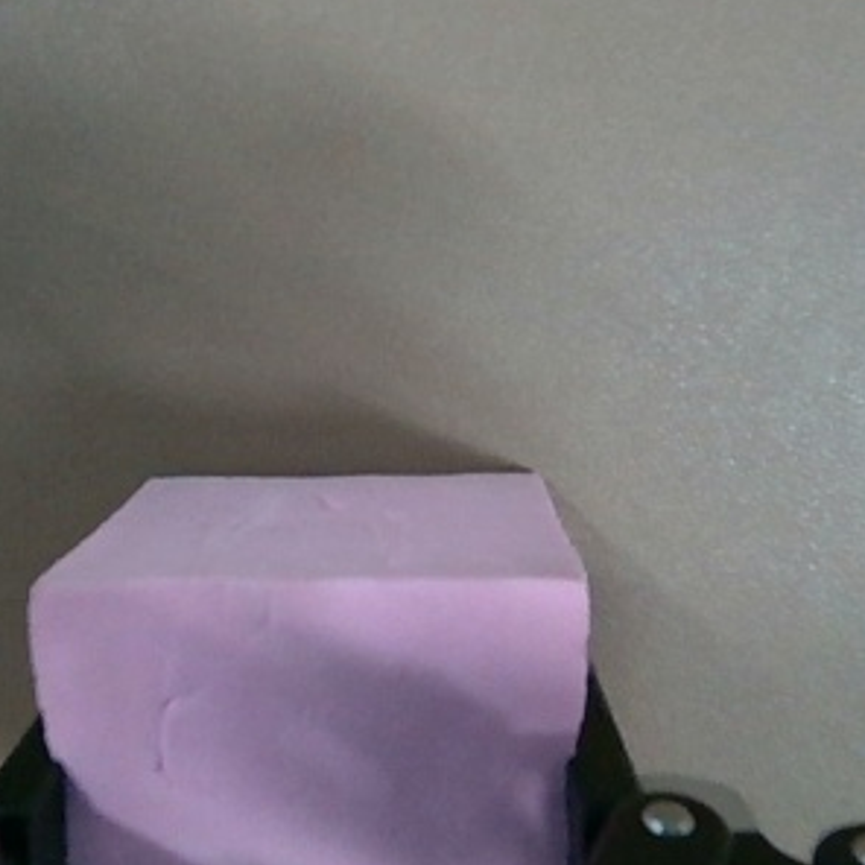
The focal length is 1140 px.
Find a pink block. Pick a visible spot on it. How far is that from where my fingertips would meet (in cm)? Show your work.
Where the fingertips would meet: at (332, 705), depth: about 16.4 cm
Pink block: at (314, 685), depth: about 12.0 cm
Forward = object depth - fingertip depth = 12.0 - 16.4 = -4.4 cm
Right of the fingertips: about 0.1 cm
Down from the fingertips: about -1.8 cm
Total distance = sqrt(forward^2 + right^2 + down^2) = sqrt((-4.4)^2 + 0.1^2 + (-1.8)^2) = 4.8 cm
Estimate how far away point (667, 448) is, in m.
0.179
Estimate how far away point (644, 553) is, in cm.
18.0
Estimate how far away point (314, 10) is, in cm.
17.9
